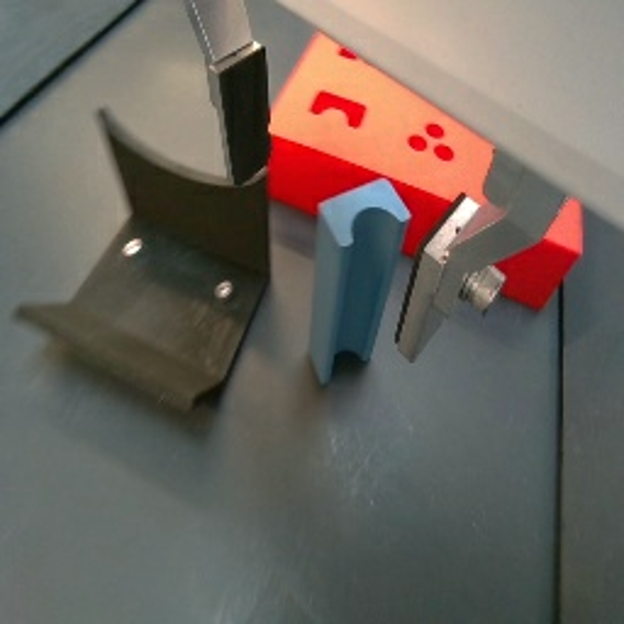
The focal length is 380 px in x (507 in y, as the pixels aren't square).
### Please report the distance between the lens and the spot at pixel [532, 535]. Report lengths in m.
about 0.213 m

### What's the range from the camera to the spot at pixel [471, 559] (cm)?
about 20.6 cm

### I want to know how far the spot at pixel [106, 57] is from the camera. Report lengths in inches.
about 16.0 in

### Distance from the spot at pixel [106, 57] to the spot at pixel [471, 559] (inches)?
about 18.8 in

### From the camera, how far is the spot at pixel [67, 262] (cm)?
about 28.2 cm

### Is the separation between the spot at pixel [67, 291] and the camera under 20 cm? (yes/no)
no

